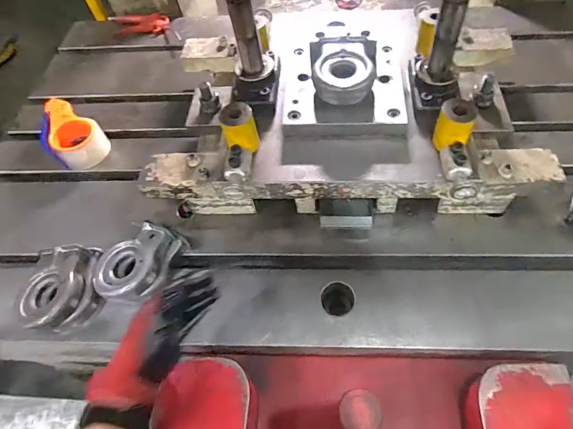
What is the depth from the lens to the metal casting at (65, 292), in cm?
61.2
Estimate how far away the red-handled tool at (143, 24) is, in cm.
100.2
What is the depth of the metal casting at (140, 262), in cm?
63.0
